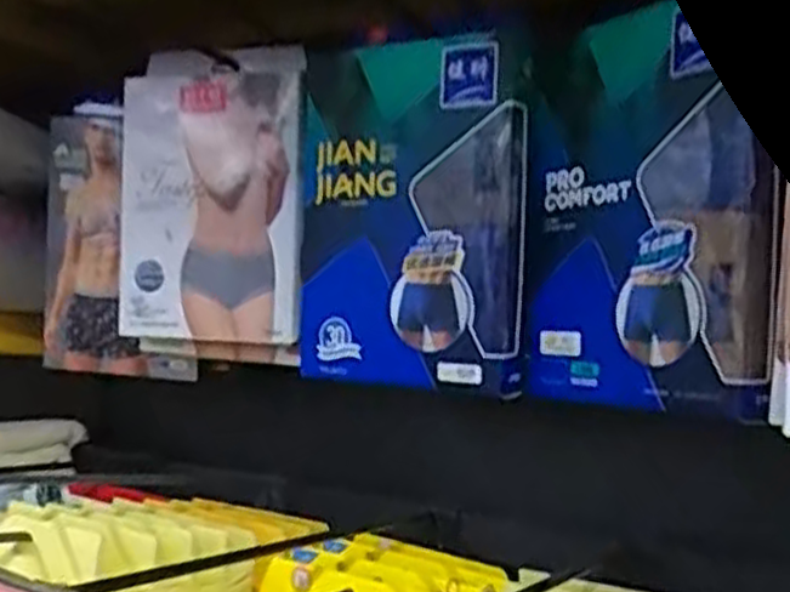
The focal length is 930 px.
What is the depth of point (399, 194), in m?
0.500
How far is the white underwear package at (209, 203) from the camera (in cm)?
58.2
